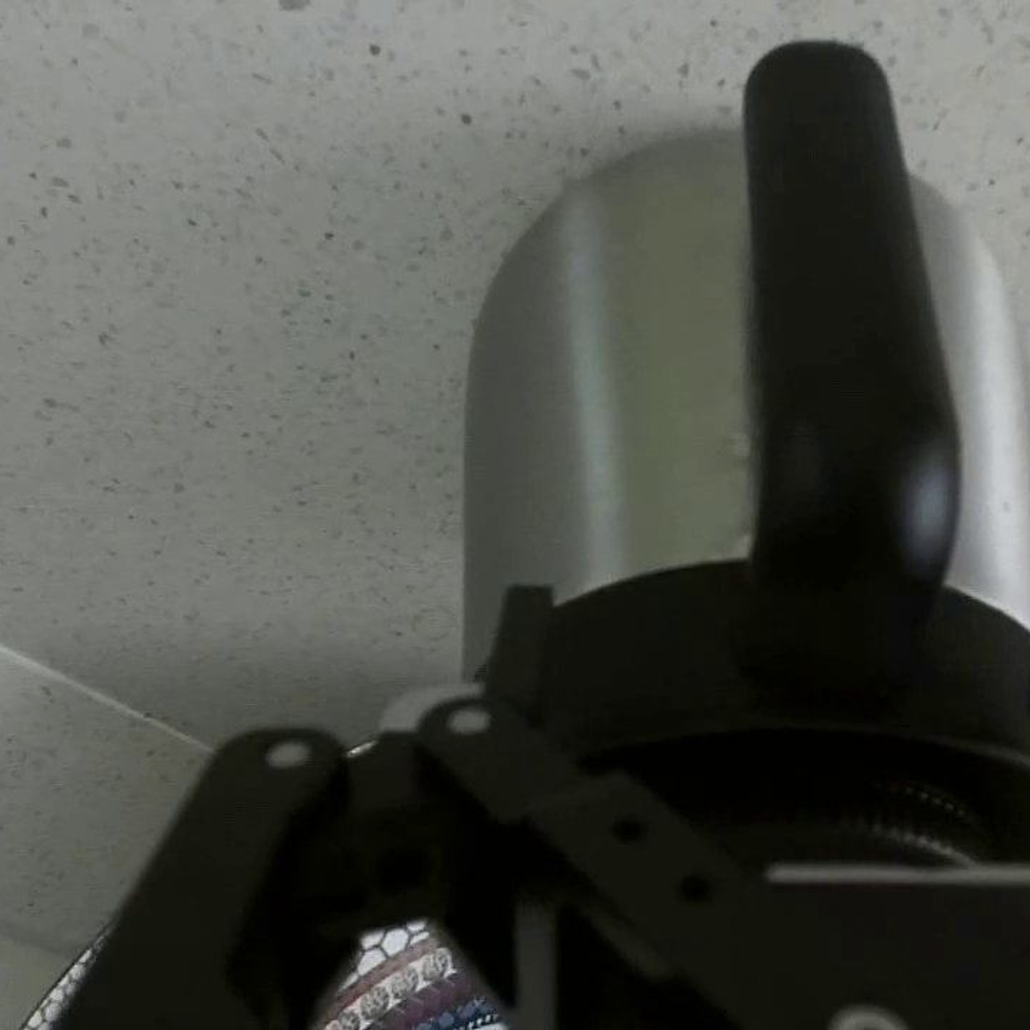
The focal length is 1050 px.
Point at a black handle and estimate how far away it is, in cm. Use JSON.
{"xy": [853, 395], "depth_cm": 14.2}
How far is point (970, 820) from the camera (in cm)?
15.9
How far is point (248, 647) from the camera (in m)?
0.446
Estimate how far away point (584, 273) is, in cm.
23.8
